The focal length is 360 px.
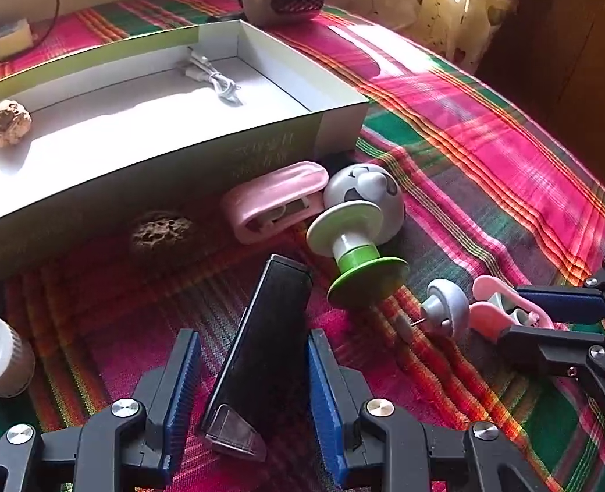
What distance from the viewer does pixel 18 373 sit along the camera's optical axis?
3.50 inches

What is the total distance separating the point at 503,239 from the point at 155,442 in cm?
20.5

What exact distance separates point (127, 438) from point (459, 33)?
35.96 inches

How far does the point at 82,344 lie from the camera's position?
4.43 inches

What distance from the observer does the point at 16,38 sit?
0.818ft

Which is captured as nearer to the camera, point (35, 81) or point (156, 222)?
point (156, 222)

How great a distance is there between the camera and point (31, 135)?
17.3 centimetres

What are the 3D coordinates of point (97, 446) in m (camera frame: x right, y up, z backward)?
(-0.042, -0.043, -0.058)

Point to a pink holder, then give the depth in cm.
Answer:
(277, 201), 14.5 cm

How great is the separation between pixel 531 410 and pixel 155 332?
0.170 meters

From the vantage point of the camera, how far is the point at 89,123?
189 mm

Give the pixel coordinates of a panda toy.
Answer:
(366, 197)

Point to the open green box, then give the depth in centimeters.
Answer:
[111,201], 13.0 centimeters

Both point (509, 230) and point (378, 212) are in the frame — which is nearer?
point (378, 212)

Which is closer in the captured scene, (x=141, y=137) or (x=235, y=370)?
(x=235, y=370)

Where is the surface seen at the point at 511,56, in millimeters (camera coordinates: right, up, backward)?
(563, 481, -722)

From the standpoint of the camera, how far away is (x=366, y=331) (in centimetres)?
14.2

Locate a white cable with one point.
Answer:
(212, 77)

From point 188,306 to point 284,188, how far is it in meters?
0.062

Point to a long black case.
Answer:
(267, 348)

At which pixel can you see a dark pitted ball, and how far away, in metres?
(160,232), 0.123 metres

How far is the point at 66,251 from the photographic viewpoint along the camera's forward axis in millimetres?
131

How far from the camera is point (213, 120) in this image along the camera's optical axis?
0.209m
